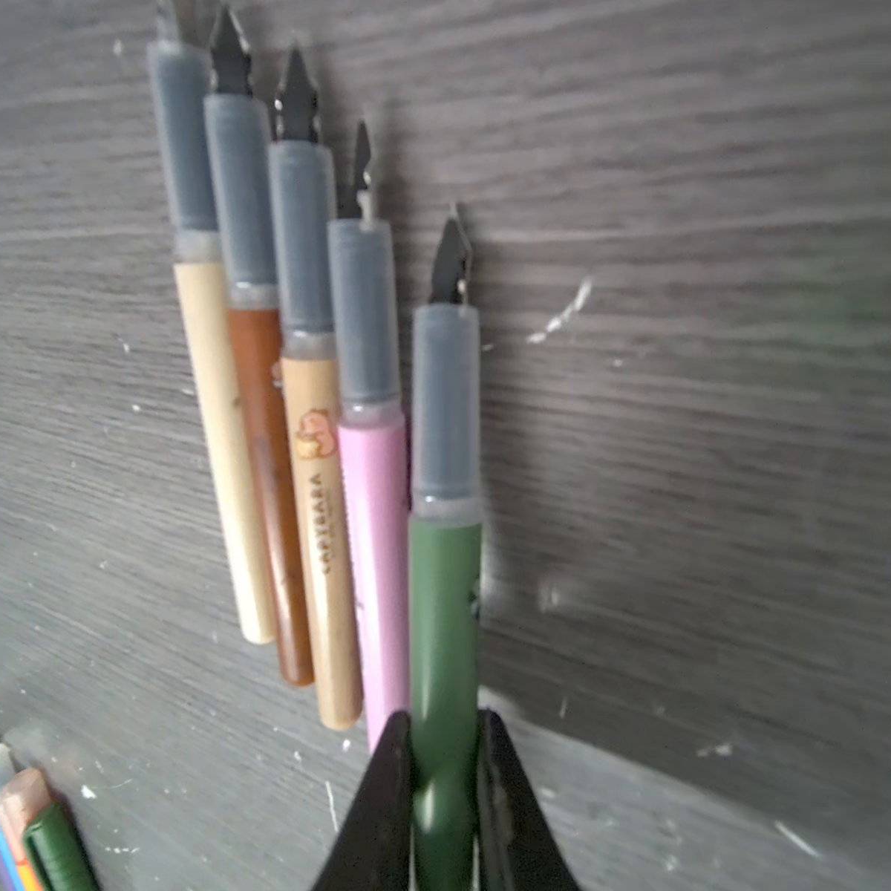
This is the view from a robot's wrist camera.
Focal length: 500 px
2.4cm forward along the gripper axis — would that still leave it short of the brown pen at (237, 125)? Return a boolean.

true

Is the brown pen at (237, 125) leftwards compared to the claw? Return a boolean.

true

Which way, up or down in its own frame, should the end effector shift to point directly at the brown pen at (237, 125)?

up

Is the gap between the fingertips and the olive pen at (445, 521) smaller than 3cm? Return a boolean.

false

